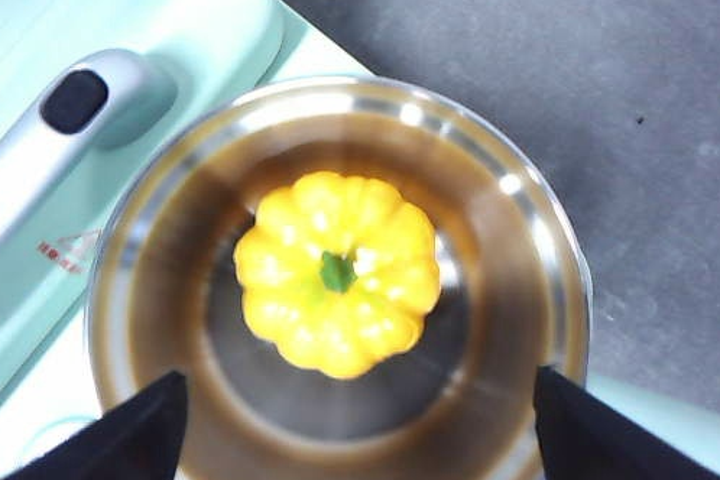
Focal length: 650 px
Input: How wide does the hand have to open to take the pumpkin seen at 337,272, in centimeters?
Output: 7.2 cm
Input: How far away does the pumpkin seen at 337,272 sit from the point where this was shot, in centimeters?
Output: 23.3 cm
